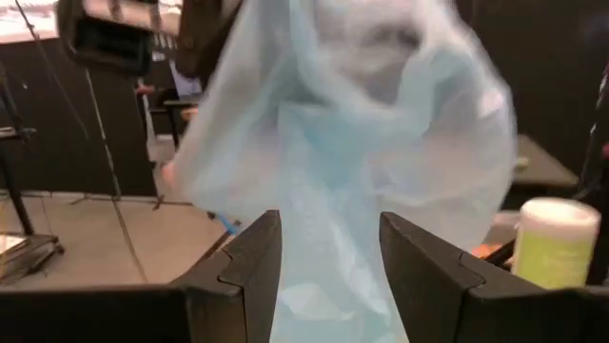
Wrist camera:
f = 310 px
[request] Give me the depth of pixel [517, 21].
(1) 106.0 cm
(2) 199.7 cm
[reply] (2)
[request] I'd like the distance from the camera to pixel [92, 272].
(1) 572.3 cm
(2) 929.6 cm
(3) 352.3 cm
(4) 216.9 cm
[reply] (4)
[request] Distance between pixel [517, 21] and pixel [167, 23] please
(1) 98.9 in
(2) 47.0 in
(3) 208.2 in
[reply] (1)
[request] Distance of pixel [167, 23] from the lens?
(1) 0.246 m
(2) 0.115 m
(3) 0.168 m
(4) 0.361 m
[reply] (3)
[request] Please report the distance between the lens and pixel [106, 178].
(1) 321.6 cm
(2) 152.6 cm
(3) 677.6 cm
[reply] (1)
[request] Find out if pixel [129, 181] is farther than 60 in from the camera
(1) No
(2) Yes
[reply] (2)
